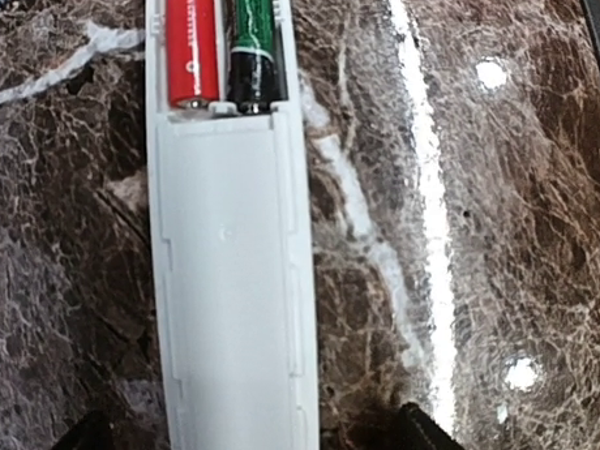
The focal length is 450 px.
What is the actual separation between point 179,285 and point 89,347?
4.2cm

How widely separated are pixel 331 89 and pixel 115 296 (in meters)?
0.071

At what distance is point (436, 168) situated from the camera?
102 mm

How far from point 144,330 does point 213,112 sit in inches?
2.17

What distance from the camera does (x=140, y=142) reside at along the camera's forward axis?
0.327ft

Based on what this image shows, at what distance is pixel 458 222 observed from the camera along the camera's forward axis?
102mm

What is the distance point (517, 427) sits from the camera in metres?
0.104

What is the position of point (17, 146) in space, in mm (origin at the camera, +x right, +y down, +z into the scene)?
(-73, -20, 99)

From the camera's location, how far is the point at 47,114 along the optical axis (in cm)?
9.9

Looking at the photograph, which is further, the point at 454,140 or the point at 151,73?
the point at 454,140

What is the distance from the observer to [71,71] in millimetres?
99

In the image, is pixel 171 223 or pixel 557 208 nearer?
pixel 171 223

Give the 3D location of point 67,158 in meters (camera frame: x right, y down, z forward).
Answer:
(-0.057, -0.016, 0.099)

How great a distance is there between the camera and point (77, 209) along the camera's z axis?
0.099 metres

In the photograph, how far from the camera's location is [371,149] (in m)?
0.101

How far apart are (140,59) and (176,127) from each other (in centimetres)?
3.5

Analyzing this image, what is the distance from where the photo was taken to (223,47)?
8.0 cm

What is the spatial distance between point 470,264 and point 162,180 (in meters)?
0.072

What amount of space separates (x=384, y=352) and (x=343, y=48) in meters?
0.072

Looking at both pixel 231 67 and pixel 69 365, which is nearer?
pixel 231 67

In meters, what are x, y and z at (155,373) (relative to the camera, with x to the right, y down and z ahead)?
(-0.034, 0.037, 0.101)
